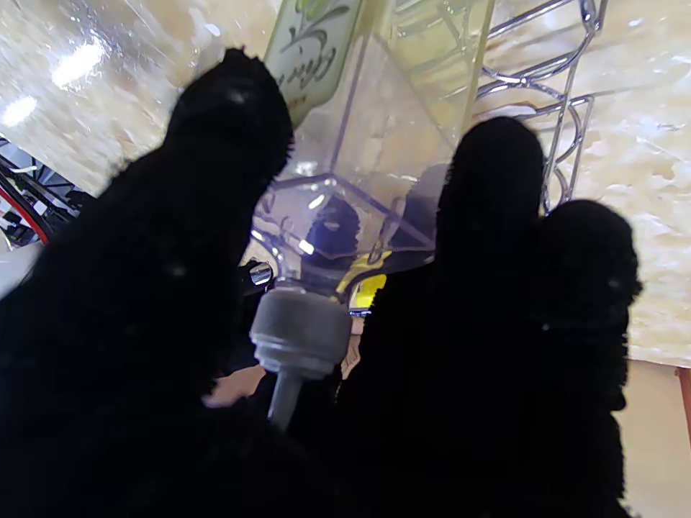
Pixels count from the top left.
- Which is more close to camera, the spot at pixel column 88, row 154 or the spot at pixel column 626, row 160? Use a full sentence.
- The spot at pixel column 88, row 154 and the spot at pixel column 626, row 160 differ in depth, and the closer of them is the spot at pixel column 626, row 160.
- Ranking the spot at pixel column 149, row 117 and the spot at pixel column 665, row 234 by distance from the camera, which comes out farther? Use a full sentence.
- Of the spot at pixel column 149, row 117 and the spot at pixel column 665, row 234, the one farther from the camera is the spot at pixel column 149, row 117.
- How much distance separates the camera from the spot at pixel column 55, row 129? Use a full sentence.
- The camera is separated from the spot at pixel column 55, row 129 by 54.6 cm.
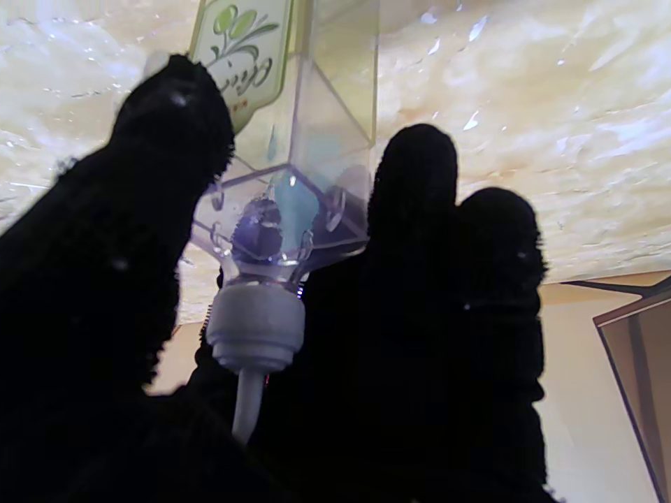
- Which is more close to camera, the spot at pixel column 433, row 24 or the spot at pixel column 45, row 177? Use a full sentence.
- The spot at pixel column 433, row 24 and the spot at pixel column 45, row 177 differ in depth, and the closer of them is the spot at pixel column 433, row 24.
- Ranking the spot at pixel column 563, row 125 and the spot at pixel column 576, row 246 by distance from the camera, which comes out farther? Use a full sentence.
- Of the spot at pixel column 563, row 125 and the spot at pixel column 576, row 246, the one farther from the camera is the spot at pixel column 576, row 246.
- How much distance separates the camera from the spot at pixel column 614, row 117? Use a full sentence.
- The camera is separated from the spot at pixel column 614, row 117 by 21.4 cm.
